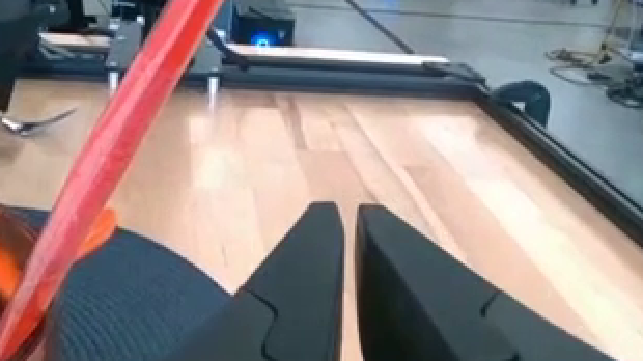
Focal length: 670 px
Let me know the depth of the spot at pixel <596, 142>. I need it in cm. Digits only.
309.8

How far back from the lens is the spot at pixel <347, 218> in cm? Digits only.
52.5

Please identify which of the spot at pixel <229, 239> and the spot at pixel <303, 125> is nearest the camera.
spot at pixel <229, 239>

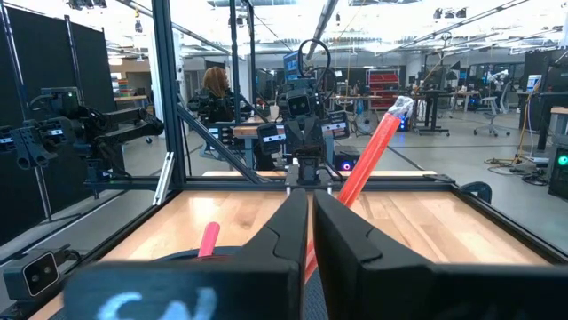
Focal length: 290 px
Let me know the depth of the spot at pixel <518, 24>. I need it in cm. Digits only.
424.2

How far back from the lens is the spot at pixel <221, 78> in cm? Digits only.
280.1

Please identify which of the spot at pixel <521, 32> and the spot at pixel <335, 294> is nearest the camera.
spot at pixel <335, 294>

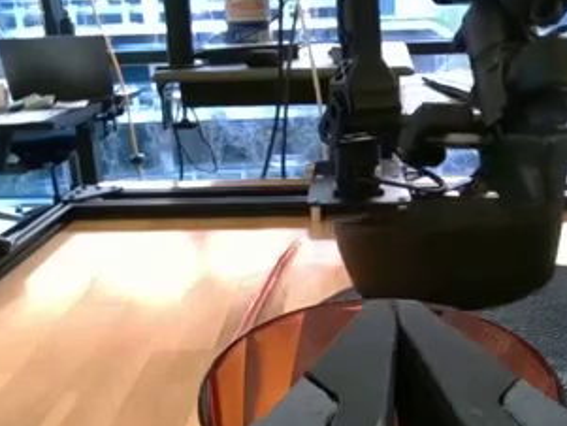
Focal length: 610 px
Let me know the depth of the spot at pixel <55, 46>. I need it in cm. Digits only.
232.6

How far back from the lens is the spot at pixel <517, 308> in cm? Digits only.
49.9

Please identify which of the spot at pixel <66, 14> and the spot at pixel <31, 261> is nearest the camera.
spot at pixel <31, 261>

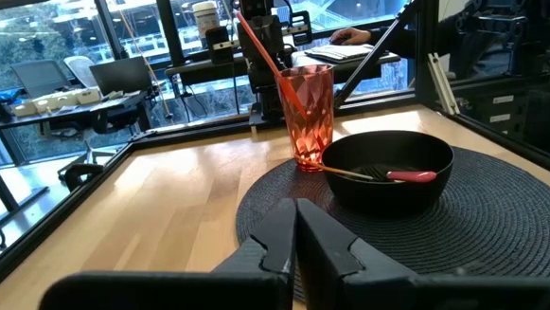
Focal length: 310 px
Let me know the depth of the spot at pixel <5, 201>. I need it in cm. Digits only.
263.7

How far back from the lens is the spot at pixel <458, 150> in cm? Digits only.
49.9

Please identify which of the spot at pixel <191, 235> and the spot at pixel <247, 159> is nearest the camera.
spot at pixel <191, 235>

